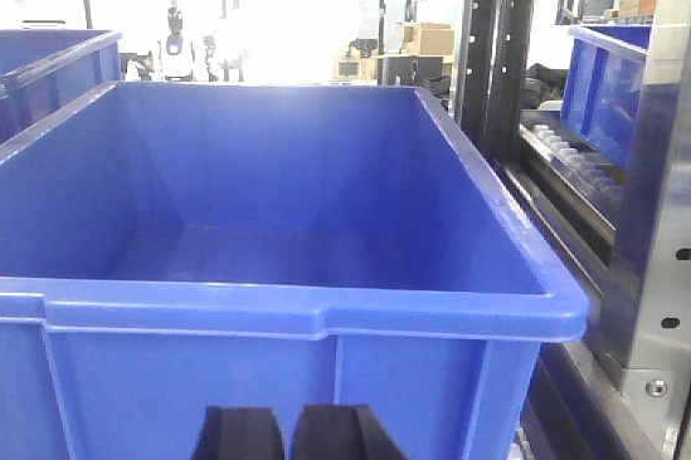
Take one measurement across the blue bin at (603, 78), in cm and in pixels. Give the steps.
Real size ≈ 20.4 cm
Endpoints: (593, 148), (611, 27)
Size in the image = √((611 - 593)² + (148 - 27)²) = 122 px
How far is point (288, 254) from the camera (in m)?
0.68
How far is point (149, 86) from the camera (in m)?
0.69
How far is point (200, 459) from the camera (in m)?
0.10
